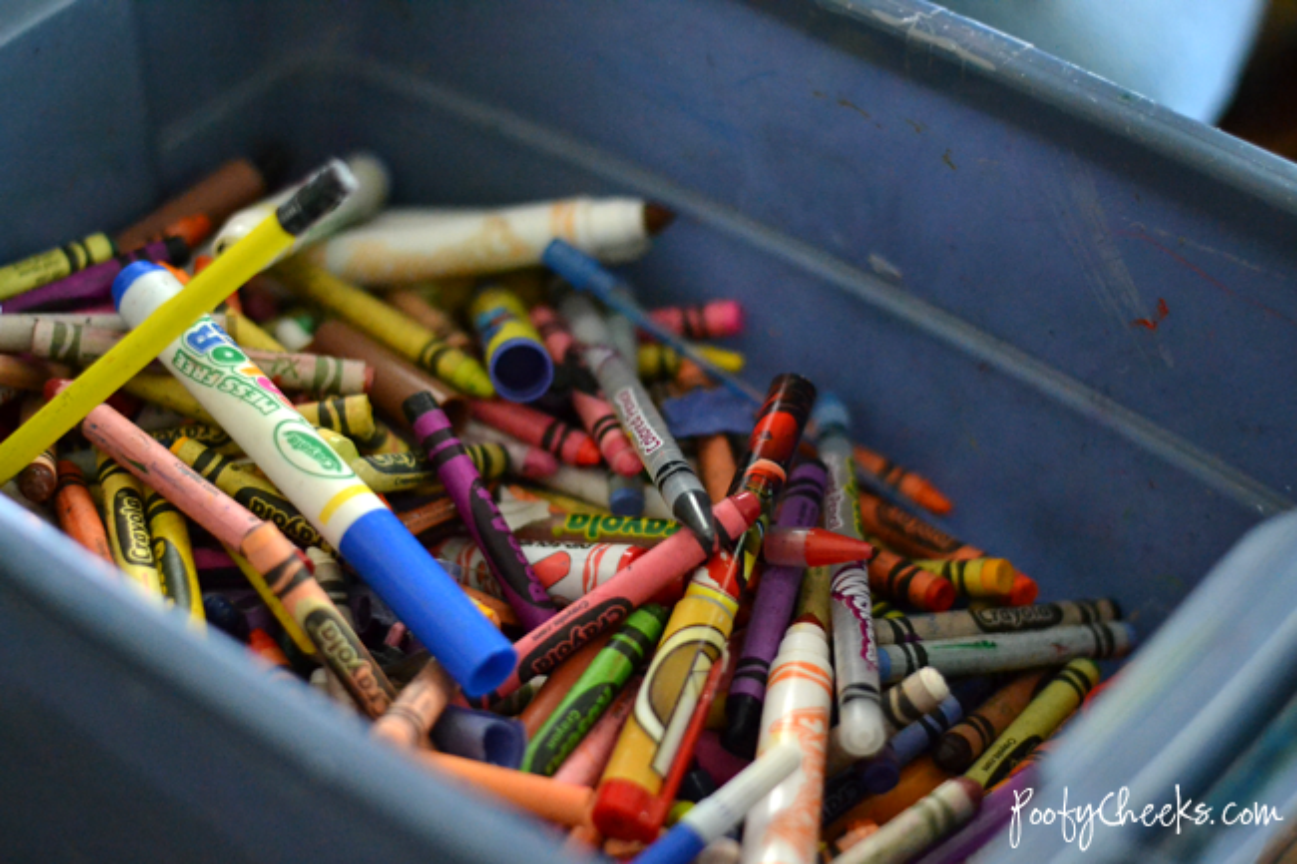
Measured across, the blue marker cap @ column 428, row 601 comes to 1.5 cm.
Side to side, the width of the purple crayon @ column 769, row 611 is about 1.0 cm.
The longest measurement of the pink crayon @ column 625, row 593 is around 8.2 cm.
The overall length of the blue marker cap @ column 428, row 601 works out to 5.1 cm.
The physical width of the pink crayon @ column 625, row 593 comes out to 0.9 cm.
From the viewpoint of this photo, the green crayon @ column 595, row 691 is 42.2 cm away.
